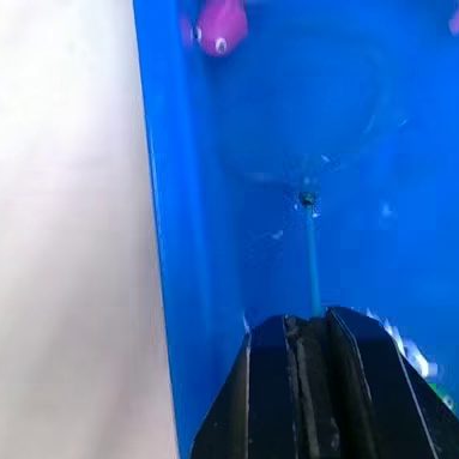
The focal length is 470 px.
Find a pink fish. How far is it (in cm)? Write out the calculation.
Pixel: (223, 24)
Edges: (197, 28), (247, 28)
Apparent size = 247 − 197 = 50 px
Real size ≈ 1.7 cm
Depth = focal length × real size ÷ apparent size = 470 × 1.7 ÷ 50 = 16.0 cm
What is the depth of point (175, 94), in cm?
12.8
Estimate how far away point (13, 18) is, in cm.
17.3
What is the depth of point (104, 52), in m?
0.173
